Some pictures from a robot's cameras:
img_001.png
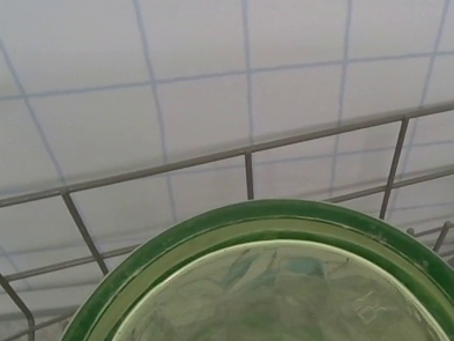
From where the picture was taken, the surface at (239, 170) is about 358 mm away.
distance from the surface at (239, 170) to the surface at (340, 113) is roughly 89 mm
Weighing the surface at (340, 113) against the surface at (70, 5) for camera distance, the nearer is the surface at (70, 5).
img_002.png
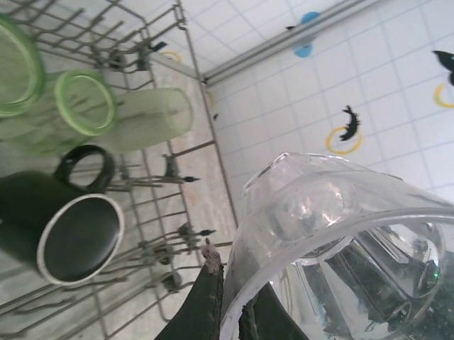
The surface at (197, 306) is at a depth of 60 mm.
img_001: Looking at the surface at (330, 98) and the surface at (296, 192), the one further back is the surface at (296, 192).
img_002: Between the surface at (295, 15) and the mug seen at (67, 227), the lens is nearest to the mug seen at (67, 227).
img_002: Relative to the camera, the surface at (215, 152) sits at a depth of 714 mm.
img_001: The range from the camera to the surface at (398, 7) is 272 mm.
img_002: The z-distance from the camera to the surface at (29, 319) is 286 mm.
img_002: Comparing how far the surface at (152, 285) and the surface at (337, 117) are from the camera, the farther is the surface at (337, 117).
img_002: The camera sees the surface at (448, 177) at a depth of 581 mm.
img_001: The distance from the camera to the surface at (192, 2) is 268 mm.
